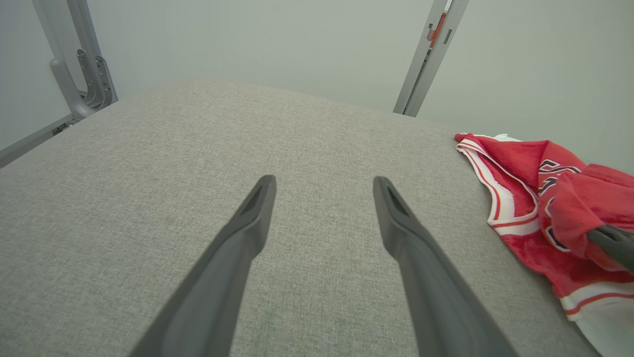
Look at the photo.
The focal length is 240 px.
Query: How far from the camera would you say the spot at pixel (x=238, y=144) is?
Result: 27.6 cm
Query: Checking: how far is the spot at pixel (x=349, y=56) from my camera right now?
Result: 66.7 cm
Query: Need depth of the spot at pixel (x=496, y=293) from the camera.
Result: 18.6 cm
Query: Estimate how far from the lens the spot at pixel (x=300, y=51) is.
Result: 67.7 cm
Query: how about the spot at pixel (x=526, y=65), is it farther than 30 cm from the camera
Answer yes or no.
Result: Yes
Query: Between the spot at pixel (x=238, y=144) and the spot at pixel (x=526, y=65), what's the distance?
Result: 77.8 cm
